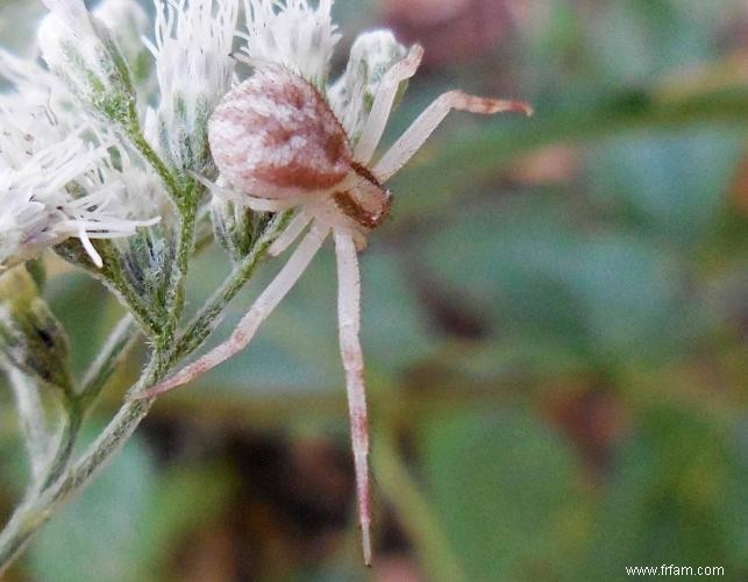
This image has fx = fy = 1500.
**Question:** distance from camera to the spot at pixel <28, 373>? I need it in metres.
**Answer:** around 0.047 metres

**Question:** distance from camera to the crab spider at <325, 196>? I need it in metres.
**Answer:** around 0.052 metres

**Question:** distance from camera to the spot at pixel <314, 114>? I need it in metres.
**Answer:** around 0.048 metres

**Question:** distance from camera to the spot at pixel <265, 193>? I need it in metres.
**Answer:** around 0.047 metres

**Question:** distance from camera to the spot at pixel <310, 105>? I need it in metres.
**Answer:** around 0.048 metres

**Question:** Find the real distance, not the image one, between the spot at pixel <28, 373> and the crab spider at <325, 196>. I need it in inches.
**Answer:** around 0.5 inches

